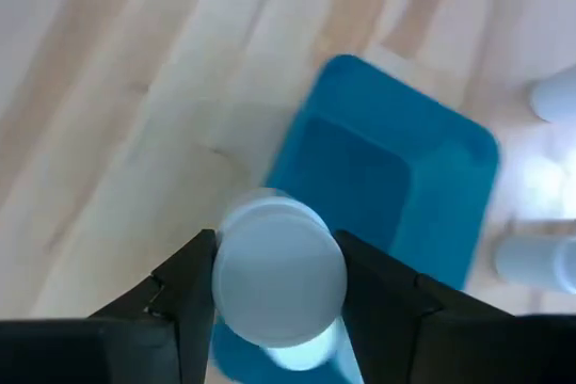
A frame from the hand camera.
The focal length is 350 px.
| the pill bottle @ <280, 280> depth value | 3.3 in. |
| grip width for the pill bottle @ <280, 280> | 1.3 in. |
